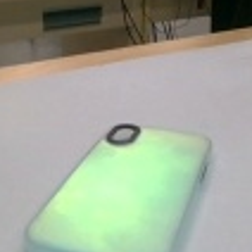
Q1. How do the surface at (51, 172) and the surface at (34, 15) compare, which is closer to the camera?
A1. the surface at (51, 172)

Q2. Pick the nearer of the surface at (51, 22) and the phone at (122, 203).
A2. the phone at (122, 203)

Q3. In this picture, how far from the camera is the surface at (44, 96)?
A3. 0.440 meters

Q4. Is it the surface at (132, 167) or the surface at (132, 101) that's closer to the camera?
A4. the surface at (132, 167)

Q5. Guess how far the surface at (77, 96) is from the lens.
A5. 0.443 meters

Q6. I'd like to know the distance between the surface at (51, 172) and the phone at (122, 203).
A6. 0.067 meters

